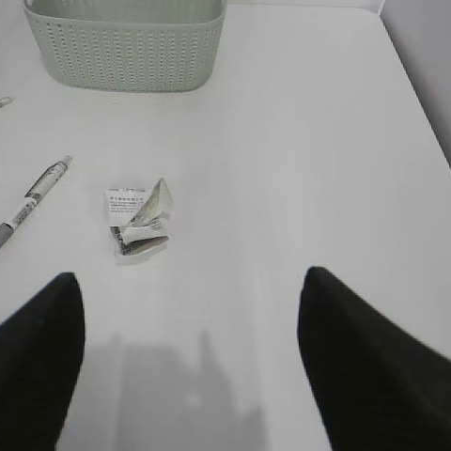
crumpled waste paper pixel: column 136, row 223
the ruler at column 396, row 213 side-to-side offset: ruler not visible
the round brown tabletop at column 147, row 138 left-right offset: can't see any round brown tabletop
